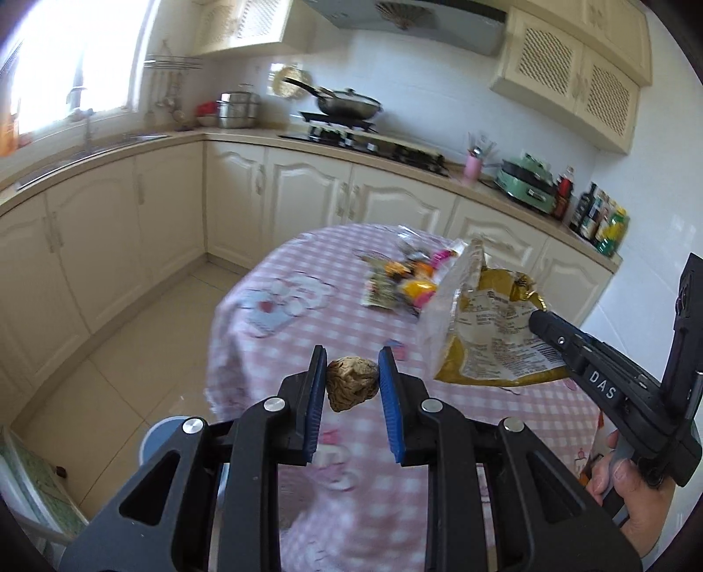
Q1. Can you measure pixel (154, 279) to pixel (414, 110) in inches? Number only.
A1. 64.7

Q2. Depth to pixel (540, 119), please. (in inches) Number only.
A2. 39.9

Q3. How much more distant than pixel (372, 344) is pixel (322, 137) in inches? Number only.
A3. 34.1

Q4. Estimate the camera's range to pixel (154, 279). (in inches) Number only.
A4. 43.8

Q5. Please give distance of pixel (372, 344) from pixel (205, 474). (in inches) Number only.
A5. 9.7

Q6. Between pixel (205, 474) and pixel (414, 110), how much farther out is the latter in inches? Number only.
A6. 46.8

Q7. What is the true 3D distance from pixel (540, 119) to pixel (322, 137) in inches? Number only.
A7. 47.5

